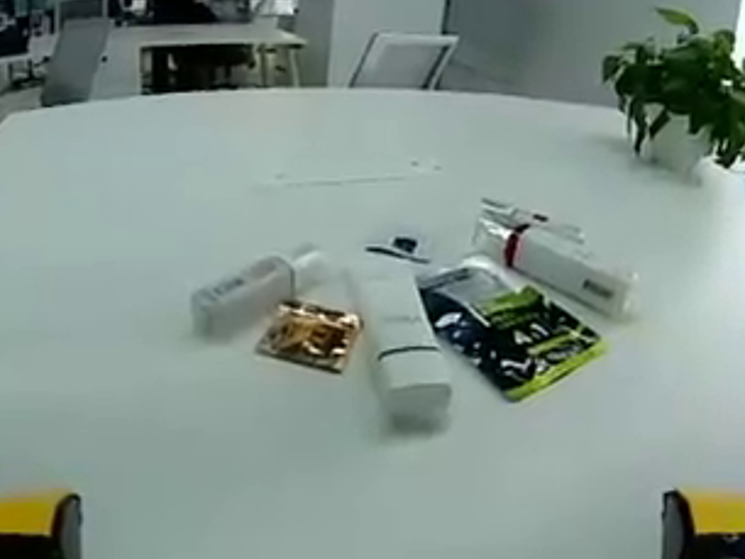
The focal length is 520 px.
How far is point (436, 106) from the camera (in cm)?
115.5
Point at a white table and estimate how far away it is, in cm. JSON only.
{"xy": [191, 516], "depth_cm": 23.0}
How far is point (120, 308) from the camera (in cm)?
37.3
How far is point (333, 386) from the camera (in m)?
0.33
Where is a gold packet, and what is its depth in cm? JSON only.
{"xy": [311, 333], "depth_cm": 37.4}
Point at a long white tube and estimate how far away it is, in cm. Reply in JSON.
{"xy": [401, 342], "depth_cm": 32.9}
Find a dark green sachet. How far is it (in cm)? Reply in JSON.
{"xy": [509, 333], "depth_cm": 39.1}
